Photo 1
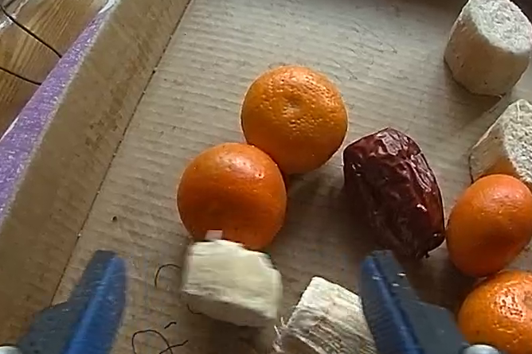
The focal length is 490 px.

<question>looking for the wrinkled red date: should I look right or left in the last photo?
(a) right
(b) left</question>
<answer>a</answer>
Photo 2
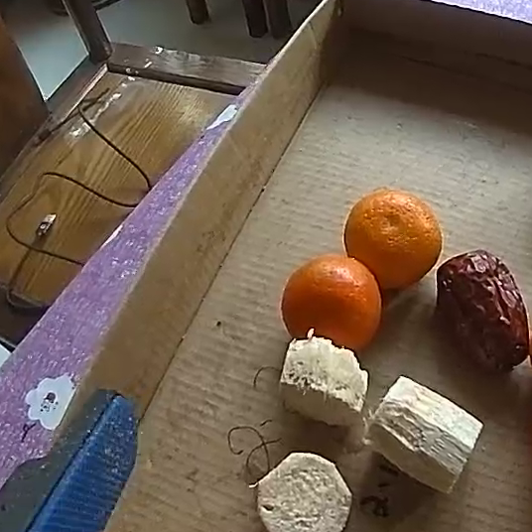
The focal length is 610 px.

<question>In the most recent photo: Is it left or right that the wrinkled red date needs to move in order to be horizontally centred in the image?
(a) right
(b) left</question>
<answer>b</answer>
